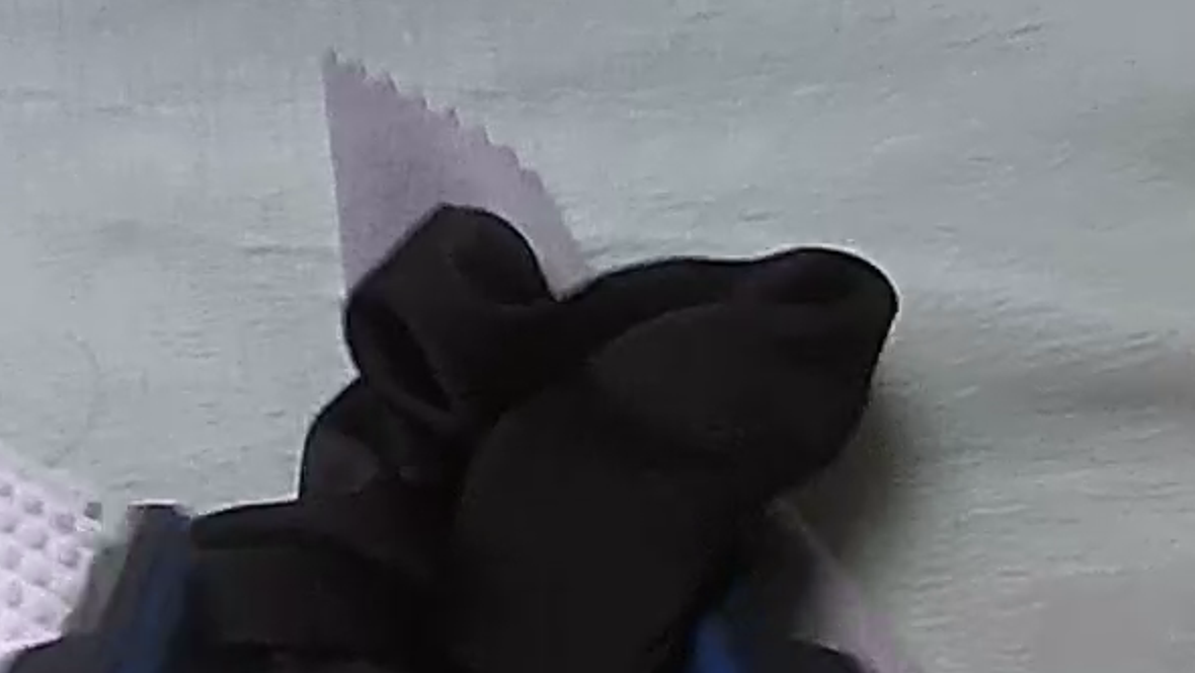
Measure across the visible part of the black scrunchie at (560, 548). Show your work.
Actual span ≈ 4.2 cm
Edge pixels: (235, 509), (689, 663)
Span in pixels = √((689 - 235)² + (663 - 509)²) = 479 px
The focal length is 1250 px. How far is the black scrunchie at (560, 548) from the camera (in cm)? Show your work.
Depth = focal length × actual span / span in pixels = 1250 × 4.2 / 479 = 11.0 cm
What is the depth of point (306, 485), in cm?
11.3
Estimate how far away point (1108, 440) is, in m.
0.117
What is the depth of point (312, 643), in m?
0.105
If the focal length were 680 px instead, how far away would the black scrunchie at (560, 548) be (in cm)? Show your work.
Depth = focal length × actual span / span in pixels = 680 × 4.2 / 479 = 6.0 cm
